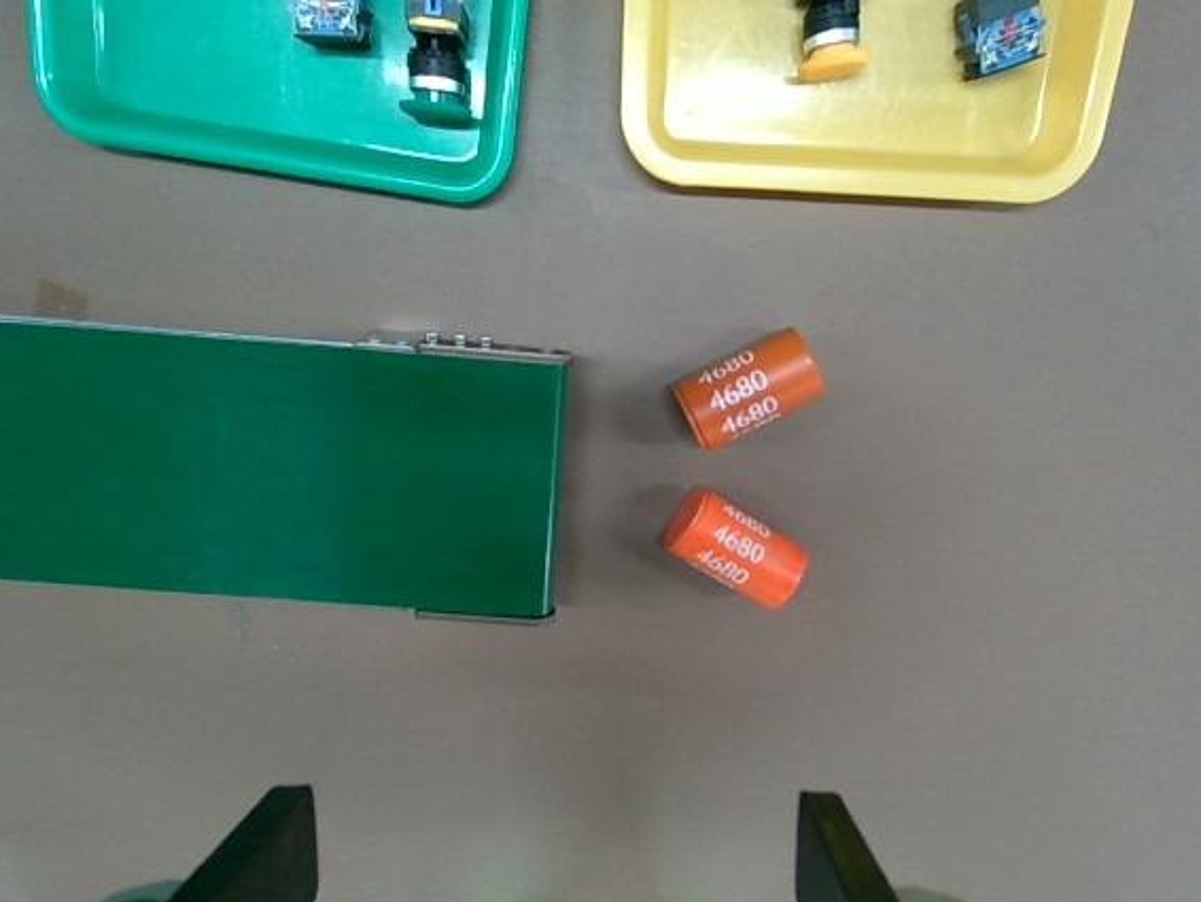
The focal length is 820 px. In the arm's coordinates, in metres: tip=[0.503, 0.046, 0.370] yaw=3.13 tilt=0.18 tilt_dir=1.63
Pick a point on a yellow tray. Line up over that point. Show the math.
Yellow tray: at (714, 115)
Spot straight below the gripper: (586, 432)
Offset right in the picture ≈ 0.078 m
Offset up in the picture ≈ 0.183 m
Picture right, in the arm's axes = (cos(yaw), sin(yaw)) = (cos(3.13), sin(3.13)) = (-1.000, 0.012)
Picture up, in the arm's axes = (-sin(yaw), cos(yaw)) = (-0.012, -1.000)
Move = offset right × picture right + offset up × picture up = 0.078 × (-1.000, 0.012) + 0.183 × (-0.012, -1.000) = (-0.080, -0.182) m
Goal = tip + move = (0.503, 0.046) + (-0.080, -0.182) = (0.423, -0.136) m
Length of the move = √((-0.080)² + (-0.182)²) = 0.199 m
Lined up before moving (within 0.02 m)? 0.199 ≥ 0.02, so no
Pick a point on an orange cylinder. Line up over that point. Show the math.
Orange cylinder: at (714, 535)
Spot straight below the gripper: (586, 432)
Offset right in the picture ≈ 0.075 m
Offset up in the picture ≈ -0.052 m
Picture right, in the arm's axes = (cos(yaw), sin(yaw)) = (cos(3.13), sin(3.13)) = (-1.000, 0.012)
Picture up, in the arm's axes = (-sin(yaw), cos(yaw)) = (-0.012, -1.000)
Move = offset right × picture right + offset up × picture up = 0.075 × (-1.000, 0.012) + (-0.052) × (-0.012, -1.000) = (-0.074, 0.053) m
Goal = tip + move = (0.503, 0.046) + (-0.074, 0.053) = (0.429, 0.099) m
Length of the move = √((-0.074)² + 0.053²) = 0.091 m
Lined up before moving (within 0.02 m)? 0.091 ≥ 0.02, so no
